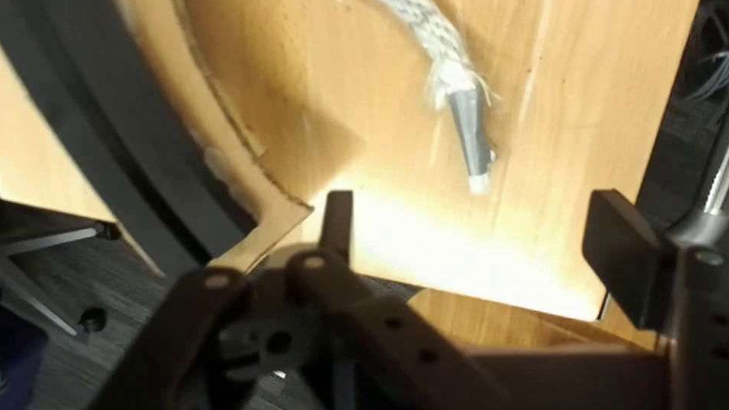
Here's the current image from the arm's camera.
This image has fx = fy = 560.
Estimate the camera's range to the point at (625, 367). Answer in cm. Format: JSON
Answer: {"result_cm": 9.1}
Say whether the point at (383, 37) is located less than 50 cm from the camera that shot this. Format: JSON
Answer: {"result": true}
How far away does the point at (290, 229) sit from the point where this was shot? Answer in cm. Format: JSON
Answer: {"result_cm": 36.4}
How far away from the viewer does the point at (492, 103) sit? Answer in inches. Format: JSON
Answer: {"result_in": 12.7}
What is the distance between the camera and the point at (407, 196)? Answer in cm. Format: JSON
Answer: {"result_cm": 35.8}
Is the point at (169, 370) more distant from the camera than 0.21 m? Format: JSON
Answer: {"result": false}
